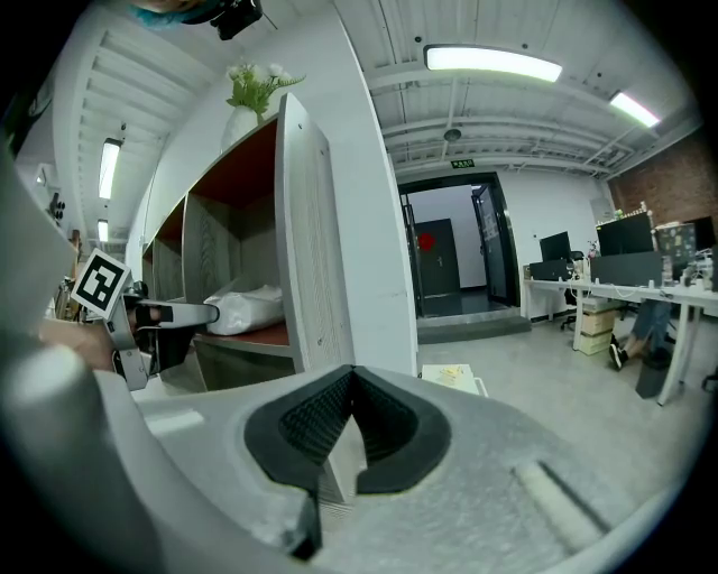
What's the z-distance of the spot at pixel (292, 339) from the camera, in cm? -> 14.4 centimeters
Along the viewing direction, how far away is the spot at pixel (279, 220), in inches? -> 5.6 inches
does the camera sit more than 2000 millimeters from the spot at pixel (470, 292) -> yes
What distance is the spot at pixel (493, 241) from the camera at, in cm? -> 256.0 centimeters
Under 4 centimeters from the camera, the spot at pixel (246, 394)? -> no
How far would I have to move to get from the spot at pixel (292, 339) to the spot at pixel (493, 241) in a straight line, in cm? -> 357.3 centimeters
